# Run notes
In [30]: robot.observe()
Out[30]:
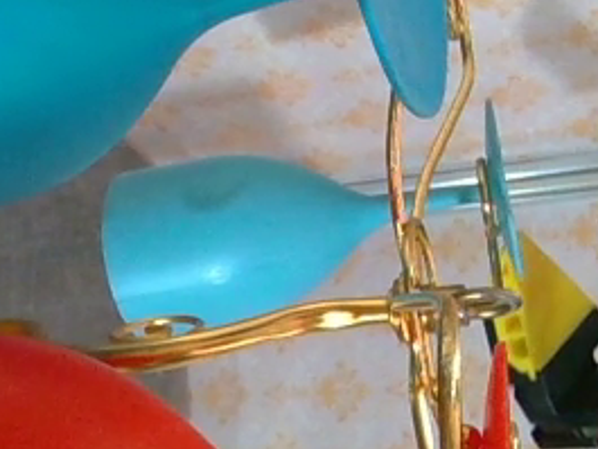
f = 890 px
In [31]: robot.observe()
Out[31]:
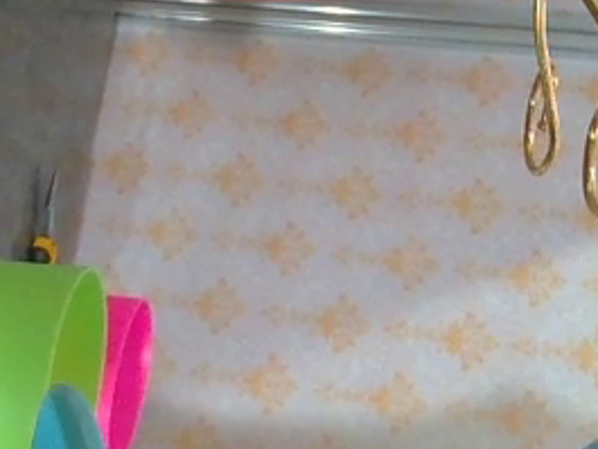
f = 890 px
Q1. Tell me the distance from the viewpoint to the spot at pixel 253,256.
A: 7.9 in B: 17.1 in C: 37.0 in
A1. C

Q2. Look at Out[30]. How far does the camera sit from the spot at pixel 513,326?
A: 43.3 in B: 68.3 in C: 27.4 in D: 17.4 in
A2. D

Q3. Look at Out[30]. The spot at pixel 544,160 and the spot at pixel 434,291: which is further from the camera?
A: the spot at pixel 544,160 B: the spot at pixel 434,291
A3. A

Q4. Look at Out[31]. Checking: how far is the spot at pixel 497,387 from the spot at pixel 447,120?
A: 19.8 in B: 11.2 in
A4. B

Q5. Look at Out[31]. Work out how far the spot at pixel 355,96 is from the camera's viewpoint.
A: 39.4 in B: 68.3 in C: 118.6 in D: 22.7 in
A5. A

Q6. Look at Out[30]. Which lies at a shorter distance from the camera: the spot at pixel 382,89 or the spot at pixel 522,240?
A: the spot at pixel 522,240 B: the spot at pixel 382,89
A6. A

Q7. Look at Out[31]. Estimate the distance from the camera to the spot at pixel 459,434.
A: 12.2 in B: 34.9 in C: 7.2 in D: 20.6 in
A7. B

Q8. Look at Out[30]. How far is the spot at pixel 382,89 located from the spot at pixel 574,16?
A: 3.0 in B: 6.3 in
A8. B

